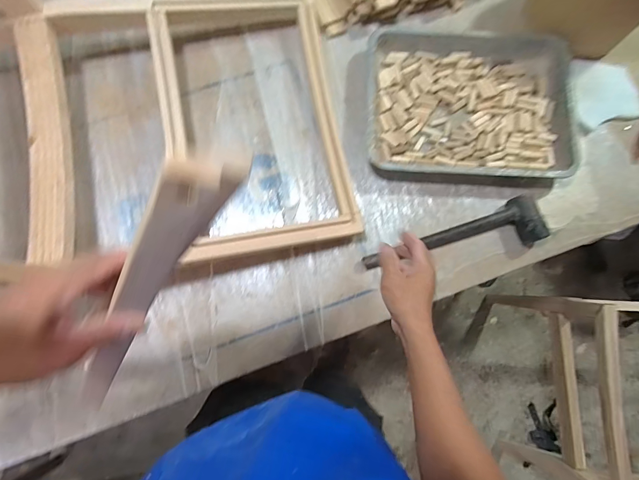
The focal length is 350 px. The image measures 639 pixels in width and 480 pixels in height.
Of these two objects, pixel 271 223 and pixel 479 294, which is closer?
pixel 271 223

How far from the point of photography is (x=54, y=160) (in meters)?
0.576

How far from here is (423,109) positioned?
27.00 inches

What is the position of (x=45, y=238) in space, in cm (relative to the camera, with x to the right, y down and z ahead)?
(-42.1, -0.2, 54.2)

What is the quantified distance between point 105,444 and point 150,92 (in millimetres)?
1311

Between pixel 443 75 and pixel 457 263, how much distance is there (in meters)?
0.370

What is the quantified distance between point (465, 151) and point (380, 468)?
56.3 centimetres

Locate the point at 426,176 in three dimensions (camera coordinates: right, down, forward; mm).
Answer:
(200, -119, 661)

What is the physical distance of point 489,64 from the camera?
2.295 ft

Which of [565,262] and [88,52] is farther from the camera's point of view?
[565,262]

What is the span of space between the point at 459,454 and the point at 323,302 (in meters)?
0.324

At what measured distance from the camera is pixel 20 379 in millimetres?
266

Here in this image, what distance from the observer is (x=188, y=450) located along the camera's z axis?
404mm

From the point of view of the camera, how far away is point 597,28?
2.164 ft

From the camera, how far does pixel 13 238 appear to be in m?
0.644

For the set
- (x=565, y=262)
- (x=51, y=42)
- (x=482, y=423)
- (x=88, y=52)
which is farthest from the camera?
(x=565, y=262)

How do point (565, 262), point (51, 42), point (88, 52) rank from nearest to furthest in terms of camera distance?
point (51, 42) → point (88, 52) → point (565, 262)

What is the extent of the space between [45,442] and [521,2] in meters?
1.229

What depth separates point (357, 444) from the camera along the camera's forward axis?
35.0cm

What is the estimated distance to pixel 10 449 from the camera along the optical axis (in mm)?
586

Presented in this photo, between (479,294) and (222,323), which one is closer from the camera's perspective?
(222,323)

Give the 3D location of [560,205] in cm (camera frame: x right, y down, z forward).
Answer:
(45.3, -6.5, 66.1)

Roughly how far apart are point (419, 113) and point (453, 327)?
3.169 ft
